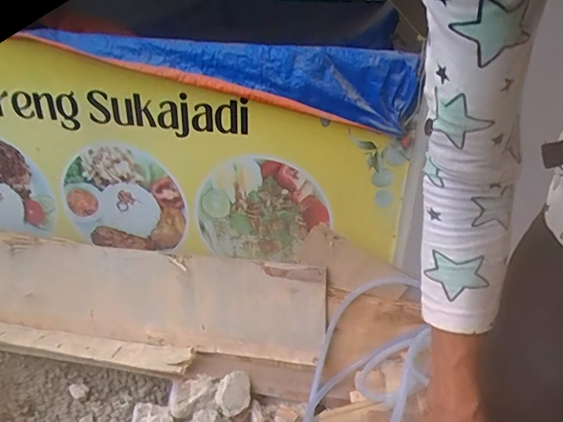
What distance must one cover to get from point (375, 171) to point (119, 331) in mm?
994

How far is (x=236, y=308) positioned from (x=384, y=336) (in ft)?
1.559

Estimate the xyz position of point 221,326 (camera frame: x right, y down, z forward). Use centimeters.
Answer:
(-19.7, 37.9, 150.2)

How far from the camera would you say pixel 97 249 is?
61.55 inches

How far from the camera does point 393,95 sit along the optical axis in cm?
123.5

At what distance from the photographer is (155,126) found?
139.3 cm

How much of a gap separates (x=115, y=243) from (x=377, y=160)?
942 millimetres

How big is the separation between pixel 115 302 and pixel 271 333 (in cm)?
52.7

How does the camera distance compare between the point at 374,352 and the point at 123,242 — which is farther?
the point at 123,242

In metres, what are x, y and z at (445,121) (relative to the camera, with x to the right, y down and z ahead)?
(0.133, -0.073, 0.369)

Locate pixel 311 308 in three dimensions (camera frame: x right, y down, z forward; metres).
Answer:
(0.091, 0.303, 1.413)

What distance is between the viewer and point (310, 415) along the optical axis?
1322mm

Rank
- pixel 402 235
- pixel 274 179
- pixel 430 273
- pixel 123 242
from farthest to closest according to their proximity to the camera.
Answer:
pixel 123 242 > pixel 274 179 > pixel 402 235 > pixel 430 273

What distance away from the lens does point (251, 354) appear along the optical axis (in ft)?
4.893

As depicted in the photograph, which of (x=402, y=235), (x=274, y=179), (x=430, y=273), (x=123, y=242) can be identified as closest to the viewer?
(x=430, y=273)

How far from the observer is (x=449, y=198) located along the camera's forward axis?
404mm

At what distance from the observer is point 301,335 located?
1.447 metres

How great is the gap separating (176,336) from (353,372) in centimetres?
59.2

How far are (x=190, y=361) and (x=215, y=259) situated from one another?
32.4 cm

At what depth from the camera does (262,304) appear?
1.465 meters

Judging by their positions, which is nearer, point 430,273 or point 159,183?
point 430,273

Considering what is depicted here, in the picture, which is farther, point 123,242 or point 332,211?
point 123,242

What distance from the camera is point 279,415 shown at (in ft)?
4.451
